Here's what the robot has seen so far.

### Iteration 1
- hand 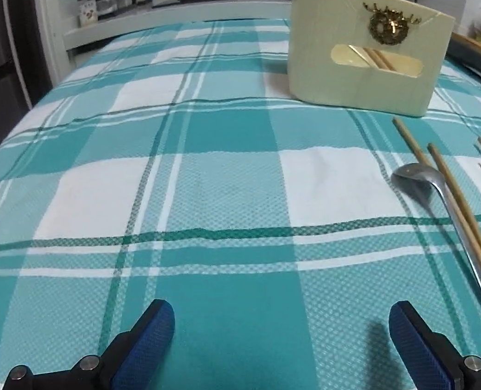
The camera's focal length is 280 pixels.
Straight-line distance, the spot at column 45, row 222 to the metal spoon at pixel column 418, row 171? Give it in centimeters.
About 26.4 centimetres.

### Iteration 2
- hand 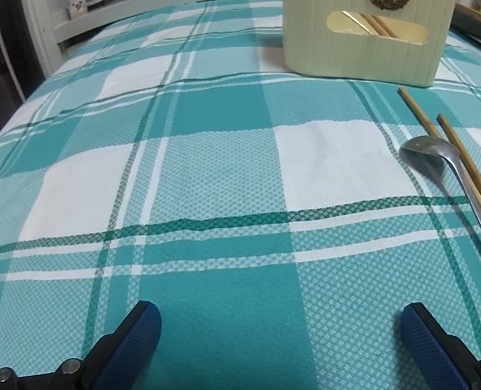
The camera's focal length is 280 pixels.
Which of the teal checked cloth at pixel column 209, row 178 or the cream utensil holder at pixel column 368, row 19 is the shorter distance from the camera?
The teal checked cloth.
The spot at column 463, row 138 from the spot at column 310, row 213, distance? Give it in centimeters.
About 15.5 centimetres.
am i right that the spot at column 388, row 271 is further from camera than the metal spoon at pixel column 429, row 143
Nope.

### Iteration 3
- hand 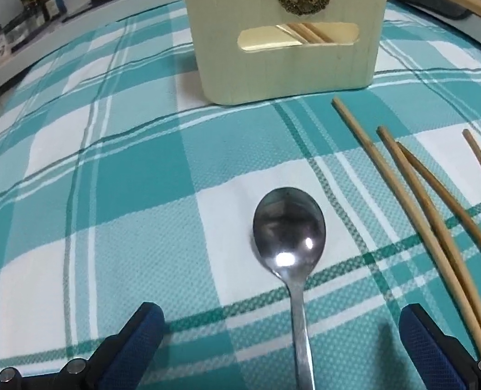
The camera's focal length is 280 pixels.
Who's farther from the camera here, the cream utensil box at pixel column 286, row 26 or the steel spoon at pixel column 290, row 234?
The cream utensil box.

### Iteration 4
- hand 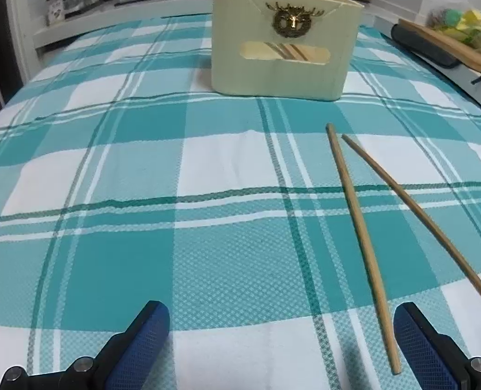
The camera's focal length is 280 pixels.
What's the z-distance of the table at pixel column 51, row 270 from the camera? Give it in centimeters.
About 15.7 centimetres.
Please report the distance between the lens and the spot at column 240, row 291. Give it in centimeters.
About 15.1 centimetres.
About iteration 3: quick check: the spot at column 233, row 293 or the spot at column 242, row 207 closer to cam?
The spot at column 233, row 293.
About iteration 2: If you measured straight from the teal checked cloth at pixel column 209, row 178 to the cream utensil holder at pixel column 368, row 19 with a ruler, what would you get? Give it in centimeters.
About 19.2 centimetres.
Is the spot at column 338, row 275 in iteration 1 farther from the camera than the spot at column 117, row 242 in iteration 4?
Nope.
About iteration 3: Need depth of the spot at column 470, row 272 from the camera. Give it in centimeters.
About 11.5 centimetres.
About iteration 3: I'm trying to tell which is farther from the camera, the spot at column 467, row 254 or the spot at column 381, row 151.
The spot at column 381, row 151.
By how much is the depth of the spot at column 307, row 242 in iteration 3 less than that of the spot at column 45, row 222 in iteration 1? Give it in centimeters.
3.8 centimetres.
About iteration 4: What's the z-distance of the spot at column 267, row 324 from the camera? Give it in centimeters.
About 13.8 centimetres.
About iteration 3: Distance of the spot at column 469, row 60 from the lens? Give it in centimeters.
About 27.9 centimetres.
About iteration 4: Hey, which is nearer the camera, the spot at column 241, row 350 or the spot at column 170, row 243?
The spot at column 241, row 350.
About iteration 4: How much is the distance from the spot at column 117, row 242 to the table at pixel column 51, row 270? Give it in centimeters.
About 5.4 centimetres.
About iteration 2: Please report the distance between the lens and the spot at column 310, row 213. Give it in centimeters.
About 13.6 centimetres.
